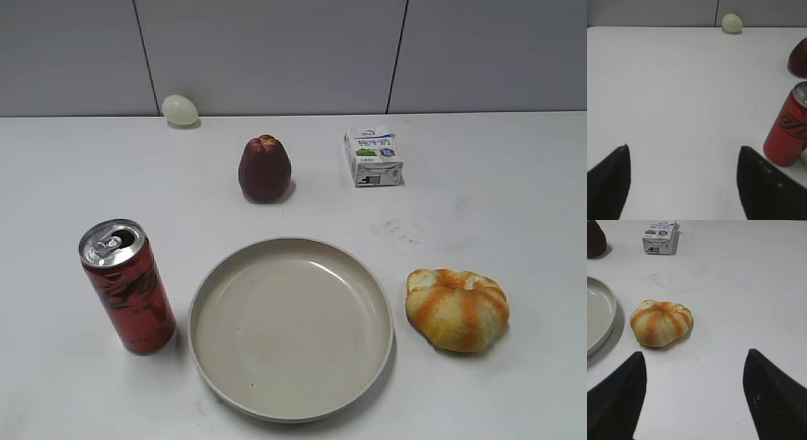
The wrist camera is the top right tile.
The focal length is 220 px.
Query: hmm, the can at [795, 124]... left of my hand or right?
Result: Right, as far as I can tell.
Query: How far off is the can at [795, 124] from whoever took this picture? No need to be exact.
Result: I'd estimate 29 cm.
